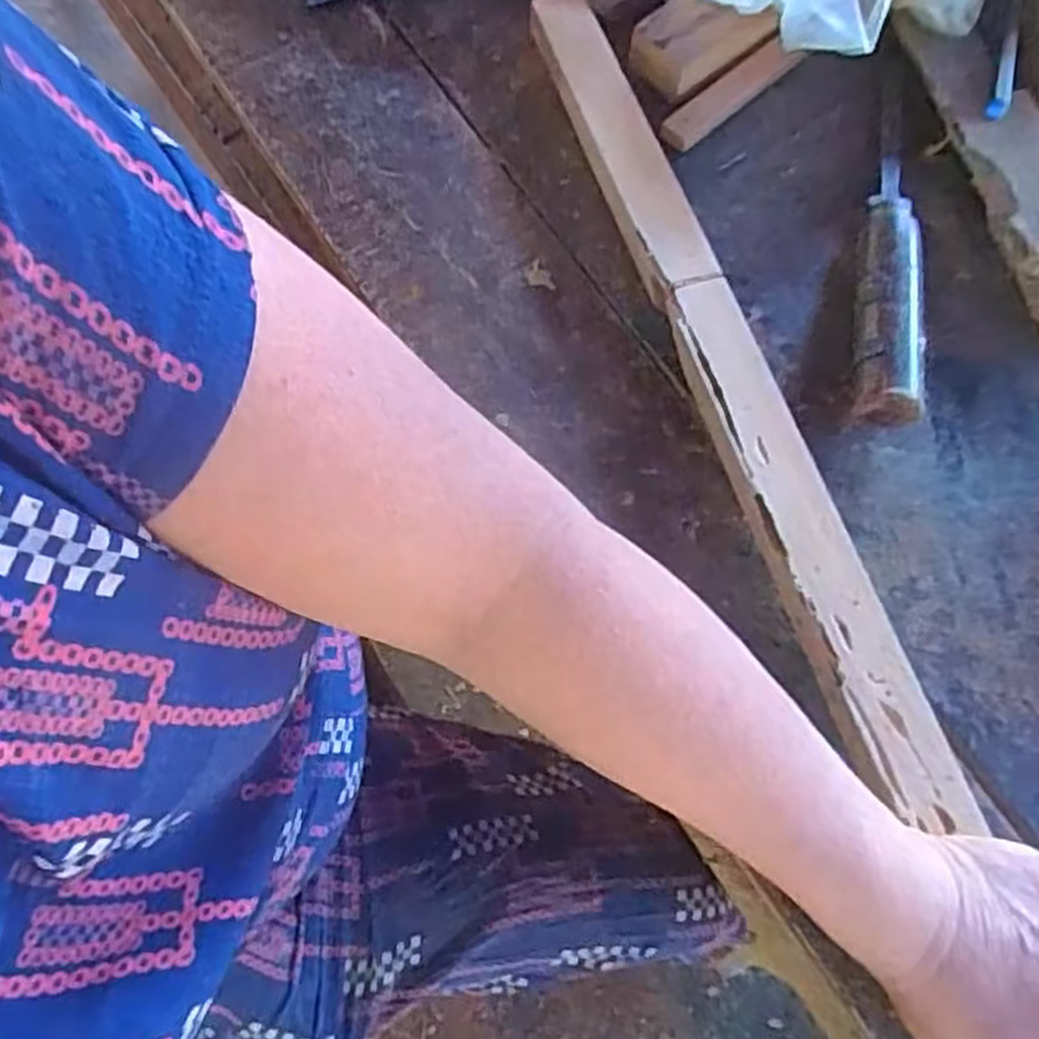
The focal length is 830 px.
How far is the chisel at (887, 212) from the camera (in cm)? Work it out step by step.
Edges: (889, 47), (889, 423)
Actual span: about 20.2 cm
Apparent span = 423 - 47 = 376 px
Distance = focal length * actual span / apparent span = 830 * 20.2 / 376 = 44.6 cm
